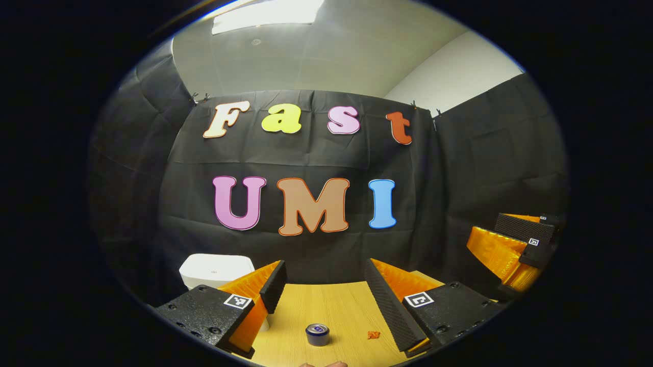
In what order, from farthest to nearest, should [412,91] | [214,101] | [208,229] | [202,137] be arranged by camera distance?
[412,91]
[214,101]
[202,137]
[208,229]

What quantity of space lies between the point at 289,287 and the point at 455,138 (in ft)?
4.259

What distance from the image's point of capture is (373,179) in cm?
77.9

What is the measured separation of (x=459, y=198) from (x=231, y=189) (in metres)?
1.128

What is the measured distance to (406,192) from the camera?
750 millimetres

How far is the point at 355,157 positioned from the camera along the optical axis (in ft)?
2.547

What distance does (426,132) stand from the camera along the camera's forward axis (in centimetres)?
80.4

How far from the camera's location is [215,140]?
2.404 feet

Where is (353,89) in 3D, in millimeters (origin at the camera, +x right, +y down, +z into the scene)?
(407, -1669, 2052)

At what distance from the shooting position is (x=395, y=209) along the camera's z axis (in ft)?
2.451

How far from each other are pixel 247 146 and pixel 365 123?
0.657 meters

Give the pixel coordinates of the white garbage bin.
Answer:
[217, 269]

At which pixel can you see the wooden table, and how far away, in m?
[336, 306], 0.479 m

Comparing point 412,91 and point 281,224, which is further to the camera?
point 412,91

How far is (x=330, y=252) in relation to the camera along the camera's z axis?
705 millimetres

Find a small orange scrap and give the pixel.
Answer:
[374,335]

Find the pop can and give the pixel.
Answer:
[317,334]

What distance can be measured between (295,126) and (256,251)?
76.0 centimetres

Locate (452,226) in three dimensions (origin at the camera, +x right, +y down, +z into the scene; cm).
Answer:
(62.1, 23.2, 59.2)

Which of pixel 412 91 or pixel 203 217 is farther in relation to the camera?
pixel 412 91

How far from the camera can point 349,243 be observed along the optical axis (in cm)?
71.6
